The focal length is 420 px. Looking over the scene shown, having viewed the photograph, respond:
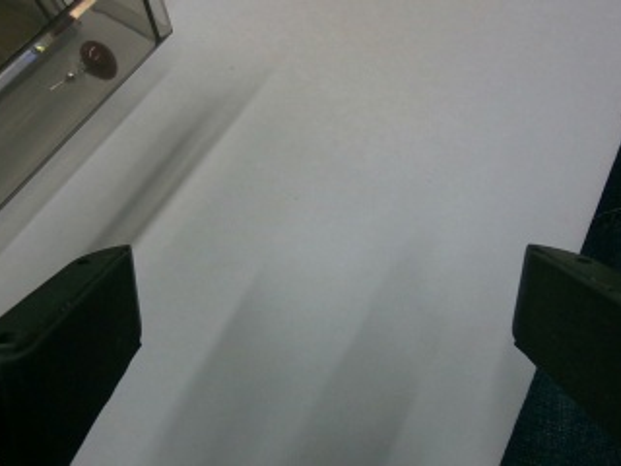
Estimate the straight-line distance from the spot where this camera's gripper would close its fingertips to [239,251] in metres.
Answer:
0.04

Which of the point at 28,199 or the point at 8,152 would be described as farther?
the point at 28,199

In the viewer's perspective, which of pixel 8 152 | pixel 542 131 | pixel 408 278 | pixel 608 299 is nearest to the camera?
pixel 608 299

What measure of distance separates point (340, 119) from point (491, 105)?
0.194 ft

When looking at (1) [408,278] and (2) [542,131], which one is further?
(2) [542,131]

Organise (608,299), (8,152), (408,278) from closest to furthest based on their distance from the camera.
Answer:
(608,299) → (8,152) → (408,278)

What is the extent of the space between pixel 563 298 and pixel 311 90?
124 mm

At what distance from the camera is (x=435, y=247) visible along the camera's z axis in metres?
0.14

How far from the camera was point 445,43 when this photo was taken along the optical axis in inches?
7.08

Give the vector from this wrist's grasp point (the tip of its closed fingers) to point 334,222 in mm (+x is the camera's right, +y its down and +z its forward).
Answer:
(3, -11, 31)

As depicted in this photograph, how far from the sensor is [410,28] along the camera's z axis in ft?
0.60

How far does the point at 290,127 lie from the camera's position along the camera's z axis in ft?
0.53

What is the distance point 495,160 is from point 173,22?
0.15m

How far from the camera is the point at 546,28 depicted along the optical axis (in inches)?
7.22

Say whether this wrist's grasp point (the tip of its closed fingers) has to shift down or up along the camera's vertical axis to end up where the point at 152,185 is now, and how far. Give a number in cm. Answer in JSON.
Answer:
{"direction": "up", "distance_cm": 2.5}

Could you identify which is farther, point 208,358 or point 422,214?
point 422,214

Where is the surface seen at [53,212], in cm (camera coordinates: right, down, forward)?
(-9.2, -0.7, 14.6)

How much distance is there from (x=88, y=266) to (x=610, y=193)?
0.548 ft

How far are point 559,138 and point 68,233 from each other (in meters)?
0.18

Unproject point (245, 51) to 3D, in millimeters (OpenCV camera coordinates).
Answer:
(-28, -77, 178)

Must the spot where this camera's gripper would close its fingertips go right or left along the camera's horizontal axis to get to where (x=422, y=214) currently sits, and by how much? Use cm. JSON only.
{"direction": "right", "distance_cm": 3.3}

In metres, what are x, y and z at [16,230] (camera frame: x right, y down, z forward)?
(-0.104, -0.001, 0.143)

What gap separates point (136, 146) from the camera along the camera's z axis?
158 millimetres

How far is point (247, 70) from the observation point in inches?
6.85

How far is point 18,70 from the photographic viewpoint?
9.7cm

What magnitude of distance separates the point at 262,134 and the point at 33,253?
9.1 cm

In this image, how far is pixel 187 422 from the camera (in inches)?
4.67
